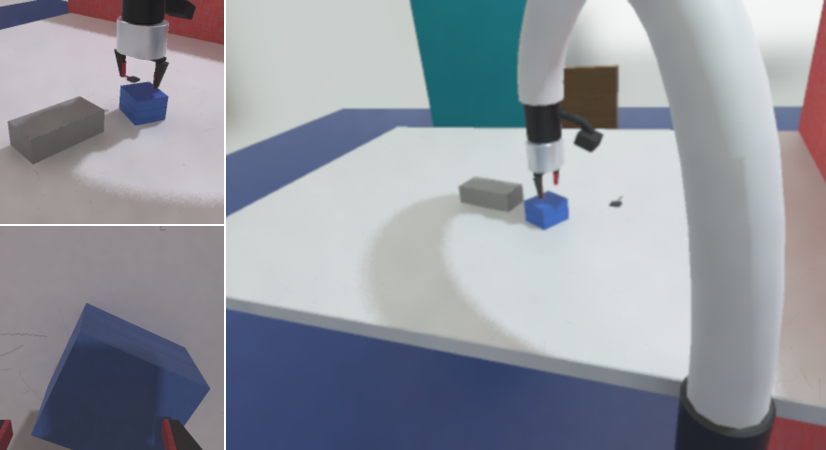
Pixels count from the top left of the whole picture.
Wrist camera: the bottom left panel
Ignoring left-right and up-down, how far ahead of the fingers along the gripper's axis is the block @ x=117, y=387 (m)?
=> 0.012 m
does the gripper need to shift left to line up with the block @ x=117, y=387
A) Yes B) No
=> B) No
